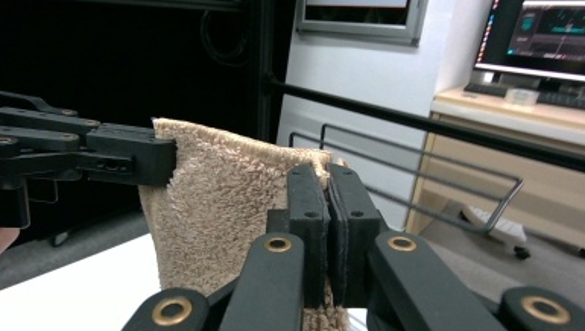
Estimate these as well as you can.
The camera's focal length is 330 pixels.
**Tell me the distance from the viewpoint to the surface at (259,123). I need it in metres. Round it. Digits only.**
1.59

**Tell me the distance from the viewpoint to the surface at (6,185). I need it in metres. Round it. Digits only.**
0.14

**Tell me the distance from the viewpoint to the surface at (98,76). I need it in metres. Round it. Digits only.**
1.21

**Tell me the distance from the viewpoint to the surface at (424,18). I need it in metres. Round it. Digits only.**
1.26

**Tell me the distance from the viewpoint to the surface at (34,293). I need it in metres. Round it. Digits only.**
0.44

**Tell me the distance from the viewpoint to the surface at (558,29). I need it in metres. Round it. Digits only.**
1.33

